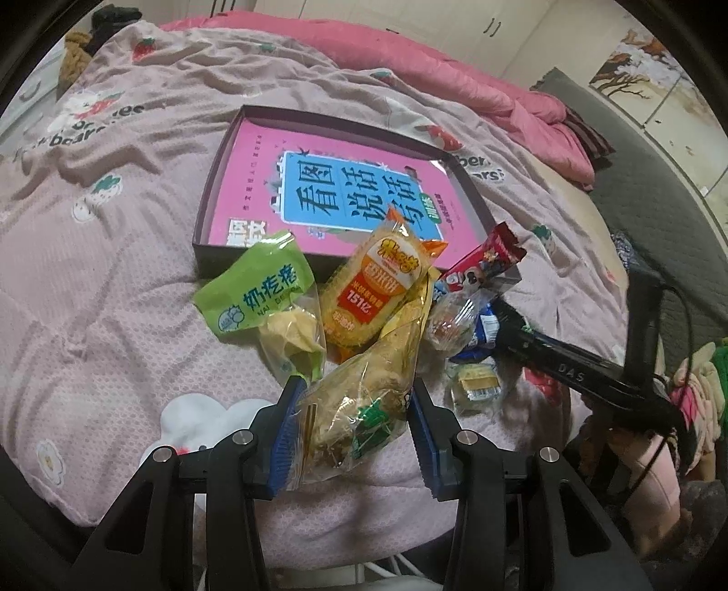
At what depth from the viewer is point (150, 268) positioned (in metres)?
0.15

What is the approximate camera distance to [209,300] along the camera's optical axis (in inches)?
6.28

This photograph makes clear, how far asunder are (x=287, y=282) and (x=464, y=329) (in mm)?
113

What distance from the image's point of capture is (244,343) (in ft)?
0.55

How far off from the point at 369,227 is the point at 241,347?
15.6cm

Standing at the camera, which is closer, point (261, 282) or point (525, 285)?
point (261, 282)

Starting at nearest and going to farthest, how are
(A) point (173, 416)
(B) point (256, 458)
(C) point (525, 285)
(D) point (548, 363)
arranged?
1. (B) point (256, 458)
2. (A) point (173, 416)
3. (D) point (548, 363)
4. (C) point (525, 285)

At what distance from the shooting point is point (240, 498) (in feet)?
0.17

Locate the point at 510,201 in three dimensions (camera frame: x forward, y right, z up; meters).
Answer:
(0.368, 0.237, 0.172)

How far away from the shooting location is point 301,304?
0.17 metres

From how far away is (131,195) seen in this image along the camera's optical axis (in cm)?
17.5

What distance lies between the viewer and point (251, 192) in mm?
221

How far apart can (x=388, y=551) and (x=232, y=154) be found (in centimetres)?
37.5

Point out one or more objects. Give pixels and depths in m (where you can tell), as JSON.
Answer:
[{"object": "green pouch", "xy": [259, 291], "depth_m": 0.161}, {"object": "orange rice-cracker pack", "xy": [377, 291], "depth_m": 0.171}, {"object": "shallow dark box", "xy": [218, 181], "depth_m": 0.203}, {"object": "clear yellow-tinted snack bag", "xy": [364, 390]}, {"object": "pink book", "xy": [345, 191], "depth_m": 0.264}]

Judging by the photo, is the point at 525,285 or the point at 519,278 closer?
the point at 519,278

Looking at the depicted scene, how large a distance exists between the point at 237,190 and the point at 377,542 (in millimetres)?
303

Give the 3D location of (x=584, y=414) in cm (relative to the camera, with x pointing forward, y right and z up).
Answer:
(24.3, 27.7, -12.6)

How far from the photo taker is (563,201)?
1.619 feet
